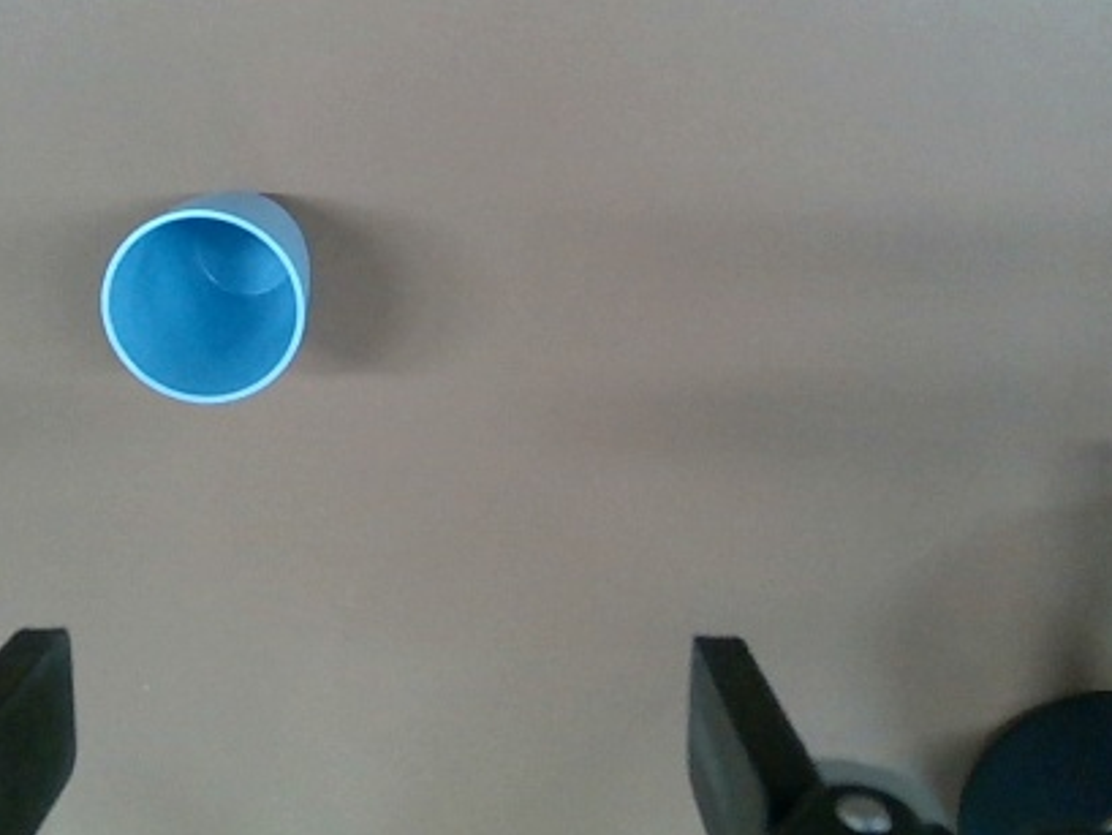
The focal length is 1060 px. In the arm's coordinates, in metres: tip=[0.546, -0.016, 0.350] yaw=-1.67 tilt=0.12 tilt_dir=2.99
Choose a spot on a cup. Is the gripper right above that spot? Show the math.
Cup: at (210, 281)
Where the gripper would land: (435, 232)
Offset right in the picture ≈ -0.107 m
Offset up in the picture ≈ -0.021 m
Picture right, in the arm's axes = (cos(yaw), sin(yaw)) = (cos(-1.67), sin(-1.67)) = (-0.099, -0.995)
Picture up, in the arm's axes = (-sin(yaw), cos(yaw)) = (0.995, -0.099)
Move = offset right × picture right + offset up × picture up = -0.107 × (-0.099, -0.995) + (-0.021) × (0.995, -0.099) = (-0.010, 0.109) m
New position = tip + move = (0.546, -0.016) + (-0.010, 0.109) = (0.536, 0.093) m
Length of the move = √((-0.010)² + 0.109²) = 0.109 m
Lined up (within 0.02 m)? 0.109 ≥ 0.02, so no
